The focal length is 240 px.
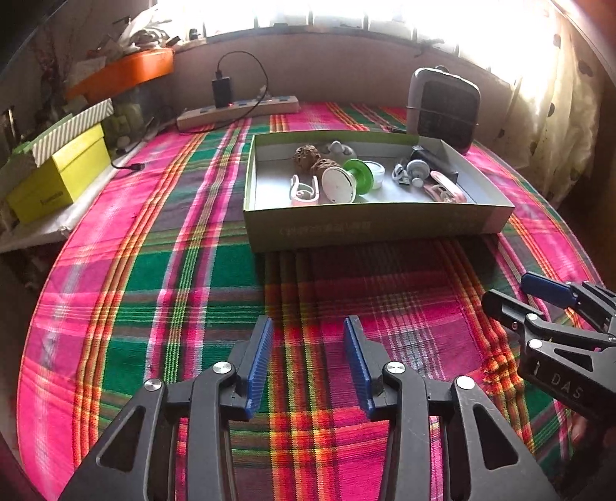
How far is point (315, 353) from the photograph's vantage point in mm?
118

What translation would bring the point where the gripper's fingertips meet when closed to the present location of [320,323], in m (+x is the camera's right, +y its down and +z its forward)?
(0.008, -0.001, -0.001)

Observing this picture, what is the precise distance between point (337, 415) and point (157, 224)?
208 millimetres

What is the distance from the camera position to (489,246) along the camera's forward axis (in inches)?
6.79

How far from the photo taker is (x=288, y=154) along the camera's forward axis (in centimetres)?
24.7

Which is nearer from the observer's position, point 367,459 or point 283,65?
point 367,459

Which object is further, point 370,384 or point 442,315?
point 442,315

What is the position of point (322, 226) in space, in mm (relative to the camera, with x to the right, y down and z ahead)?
(9, -23, 149)

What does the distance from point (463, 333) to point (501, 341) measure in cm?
3.5

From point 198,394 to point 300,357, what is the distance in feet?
0.210

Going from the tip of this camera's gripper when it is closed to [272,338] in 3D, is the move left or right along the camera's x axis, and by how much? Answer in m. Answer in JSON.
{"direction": "left", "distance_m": 0.019}

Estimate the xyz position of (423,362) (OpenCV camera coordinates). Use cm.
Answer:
(6.4, 5.6, 11.2)

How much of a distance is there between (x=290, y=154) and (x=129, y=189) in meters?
0.212

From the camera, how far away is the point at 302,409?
0.099 metres

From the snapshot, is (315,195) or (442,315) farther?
(315,195)

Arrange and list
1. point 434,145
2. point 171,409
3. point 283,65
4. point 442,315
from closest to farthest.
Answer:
1. point 171,409
2. point 442,315
3. point 434,145
4. point 283,65

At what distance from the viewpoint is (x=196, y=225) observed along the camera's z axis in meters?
0.183

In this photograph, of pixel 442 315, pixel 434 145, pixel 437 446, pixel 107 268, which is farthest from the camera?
pixel 434 145

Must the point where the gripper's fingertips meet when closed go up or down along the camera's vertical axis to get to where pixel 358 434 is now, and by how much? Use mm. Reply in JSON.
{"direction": "down", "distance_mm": 47}

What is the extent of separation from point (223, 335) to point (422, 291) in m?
0.127

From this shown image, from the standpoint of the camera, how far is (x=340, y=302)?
0.454 feet

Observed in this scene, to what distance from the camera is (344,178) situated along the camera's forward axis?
6.78 inches

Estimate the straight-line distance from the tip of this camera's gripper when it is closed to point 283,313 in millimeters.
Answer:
15

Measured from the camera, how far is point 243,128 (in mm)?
346

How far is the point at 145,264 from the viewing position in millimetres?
155

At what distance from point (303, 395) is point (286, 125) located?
37.8 centimetres

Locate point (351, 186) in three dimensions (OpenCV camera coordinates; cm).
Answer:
(3.3, -5.7, 17.2)
